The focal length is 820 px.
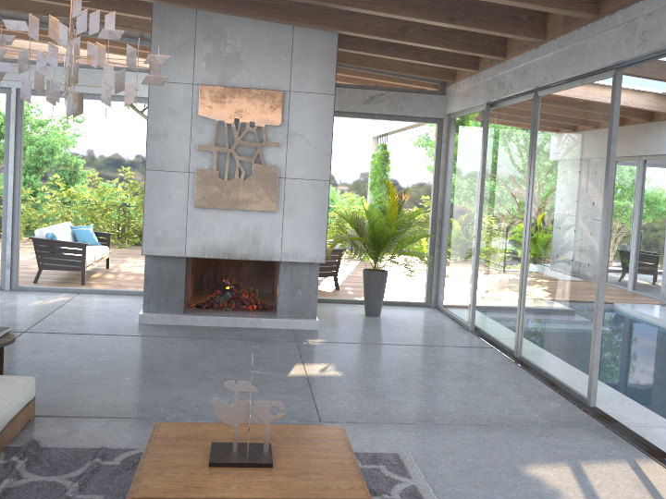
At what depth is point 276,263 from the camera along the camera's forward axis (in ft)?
34.7

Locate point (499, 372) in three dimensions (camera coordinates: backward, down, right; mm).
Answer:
(-7722, 1165, 1568)

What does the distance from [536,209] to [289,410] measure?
346 cm

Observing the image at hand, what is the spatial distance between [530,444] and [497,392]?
4.56ft

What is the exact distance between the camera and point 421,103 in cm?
1140

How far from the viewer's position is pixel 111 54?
10973 millimetres

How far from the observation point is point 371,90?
37.1 ft

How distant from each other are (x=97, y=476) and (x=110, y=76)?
2258 millimetres

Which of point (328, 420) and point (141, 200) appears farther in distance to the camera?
point (141, 200)

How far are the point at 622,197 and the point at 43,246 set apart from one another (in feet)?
33.9

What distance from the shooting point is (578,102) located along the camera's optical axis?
282 inches

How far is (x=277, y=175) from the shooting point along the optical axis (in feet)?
30.1

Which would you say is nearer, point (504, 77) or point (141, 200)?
point (504, 77)

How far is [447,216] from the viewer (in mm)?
11311

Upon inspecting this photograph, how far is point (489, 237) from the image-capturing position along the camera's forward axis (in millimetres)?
9582

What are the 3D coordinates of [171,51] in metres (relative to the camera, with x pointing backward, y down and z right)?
(-8.97, -2.17, -1.76)

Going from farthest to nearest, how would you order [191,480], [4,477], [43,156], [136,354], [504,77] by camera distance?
[43,156] > [504,77] > [136,354] > [4,477] > [191,480]

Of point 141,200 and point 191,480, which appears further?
point 141,200

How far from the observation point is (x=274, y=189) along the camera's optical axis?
30.1 feet

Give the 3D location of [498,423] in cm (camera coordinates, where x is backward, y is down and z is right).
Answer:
(-604, 129, 122)

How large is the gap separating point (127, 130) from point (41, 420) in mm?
6237

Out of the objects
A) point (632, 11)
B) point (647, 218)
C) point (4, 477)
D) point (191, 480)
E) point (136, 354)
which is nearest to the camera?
point (191, 480)

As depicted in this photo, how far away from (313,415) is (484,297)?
4.22 m
